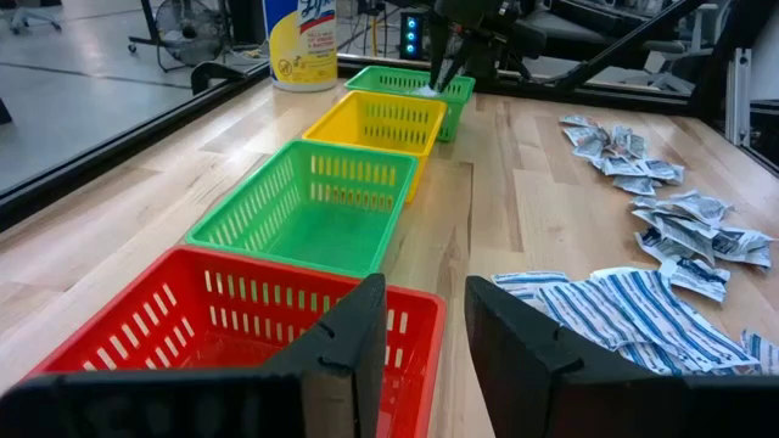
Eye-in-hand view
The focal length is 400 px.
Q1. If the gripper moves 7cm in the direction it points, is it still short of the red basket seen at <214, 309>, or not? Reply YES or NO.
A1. YES.

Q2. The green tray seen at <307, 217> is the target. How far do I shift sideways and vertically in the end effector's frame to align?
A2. Left: 9.1cm, down: 6.5cm.

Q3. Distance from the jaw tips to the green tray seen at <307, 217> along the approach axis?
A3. 25.2cm.

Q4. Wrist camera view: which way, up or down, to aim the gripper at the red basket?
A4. Down.

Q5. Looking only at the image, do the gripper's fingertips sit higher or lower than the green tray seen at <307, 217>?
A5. Lower.

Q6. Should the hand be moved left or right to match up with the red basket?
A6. Left.

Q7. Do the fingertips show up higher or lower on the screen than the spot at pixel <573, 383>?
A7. Higher.

